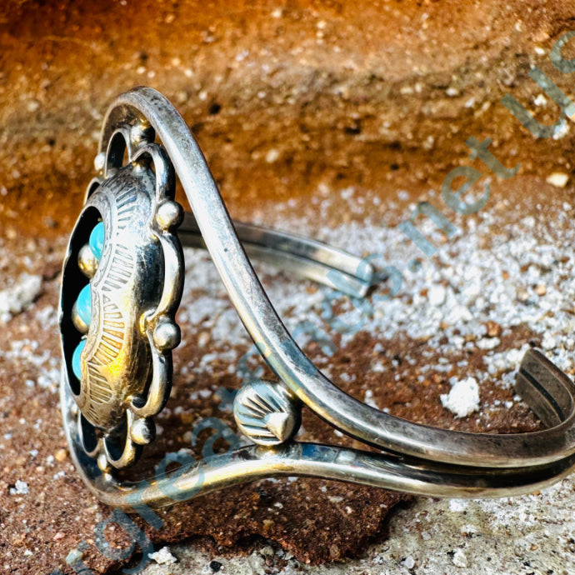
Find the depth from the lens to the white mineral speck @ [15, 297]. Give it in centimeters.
14.4cm
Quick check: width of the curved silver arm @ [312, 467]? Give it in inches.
0.1in
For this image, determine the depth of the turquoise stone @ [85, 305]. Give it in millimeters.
114mm
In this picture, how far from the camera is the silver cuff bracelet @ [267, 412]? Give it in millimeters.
102mm
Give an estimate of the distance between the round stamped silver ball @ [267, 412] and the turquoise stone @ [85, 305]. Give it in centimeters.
2.5cm
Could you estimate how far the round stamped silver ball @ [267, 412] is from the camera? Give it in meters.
0.102m
